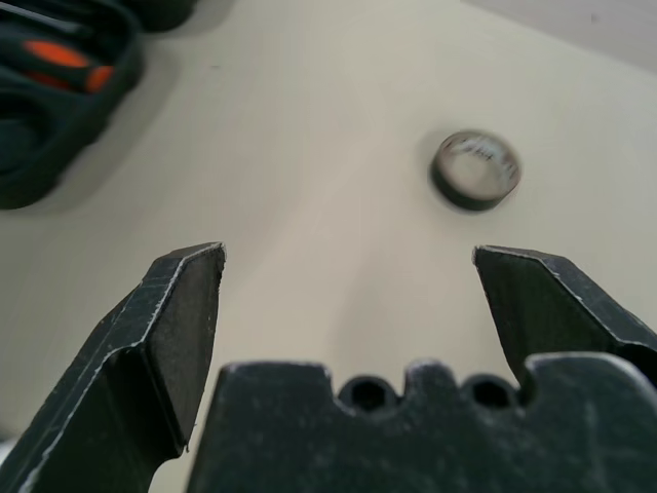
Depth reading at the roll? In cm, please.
~26 centimetres
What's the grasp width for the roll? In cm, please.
~5 centimetres
